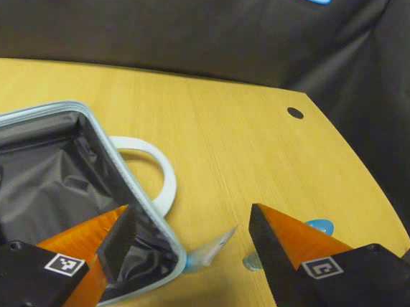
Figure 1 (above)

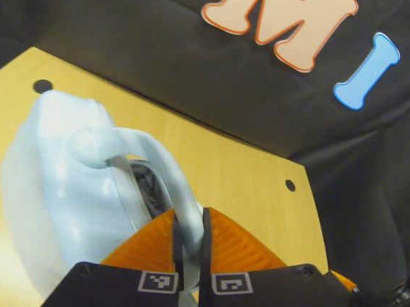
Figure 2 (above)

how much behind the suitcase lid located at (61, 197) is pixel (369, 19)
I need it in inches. 9 in.
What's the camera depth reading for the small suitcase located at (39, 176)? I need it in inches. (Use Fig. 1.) 10 in.
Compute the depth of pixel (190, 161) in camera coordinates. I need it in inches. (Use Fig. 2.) 24 in.
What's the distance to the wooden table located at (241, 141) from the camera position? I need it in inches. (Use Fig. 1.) 18 in.
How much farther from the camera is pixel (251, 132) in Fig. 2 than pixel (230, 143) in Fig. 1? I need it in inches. 12 in.
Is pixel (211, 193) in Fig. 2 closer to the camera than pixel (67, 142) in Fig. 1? No.
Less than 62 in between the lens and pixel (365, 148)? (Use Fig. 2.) Yes.
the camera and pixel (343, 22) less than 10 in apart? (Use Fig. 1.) No.
